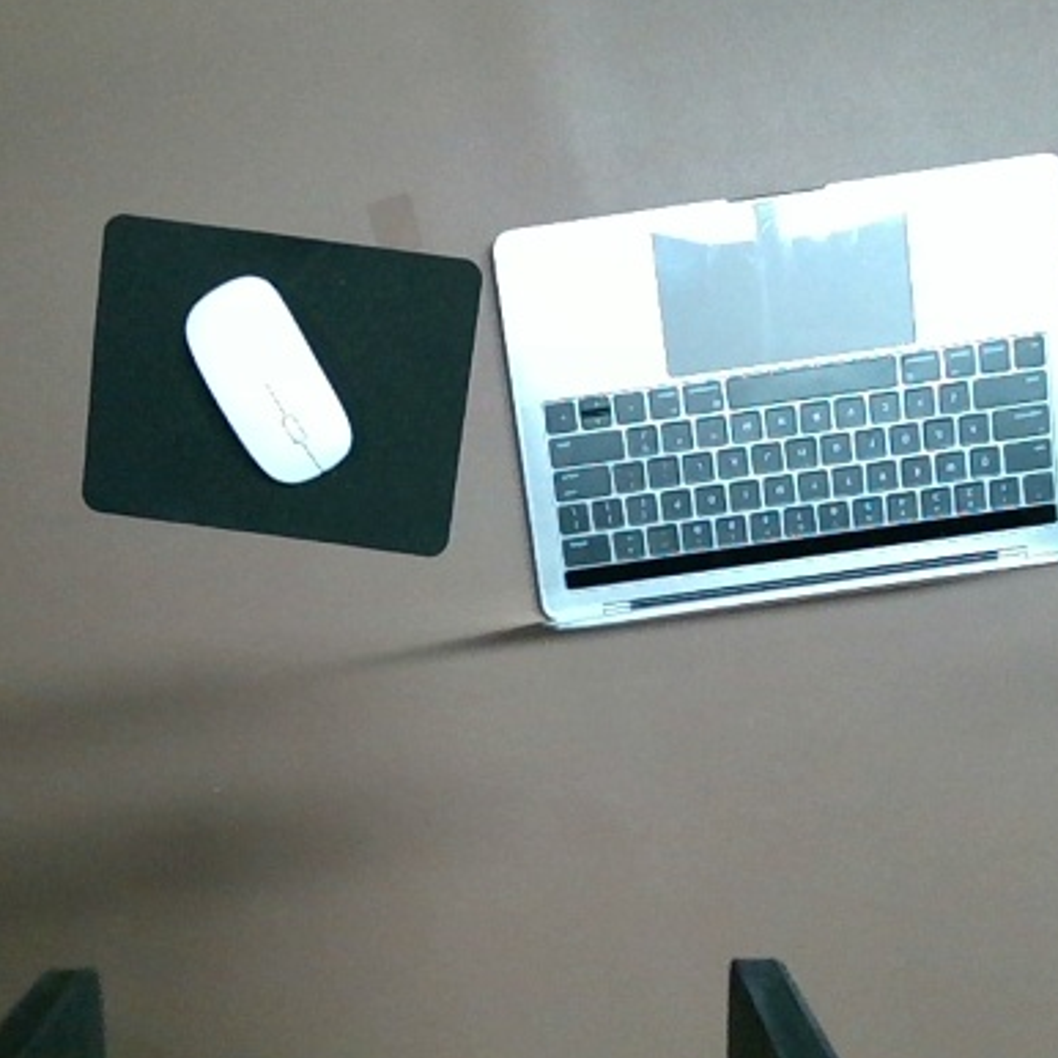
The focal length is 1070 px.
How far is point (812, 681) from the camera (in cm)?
59.9
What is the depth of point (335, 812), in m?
0.615
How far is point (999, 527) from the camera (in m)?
0.578
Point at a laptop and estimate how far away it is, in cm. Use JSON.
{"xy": [798, 396], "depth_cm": 57.0}
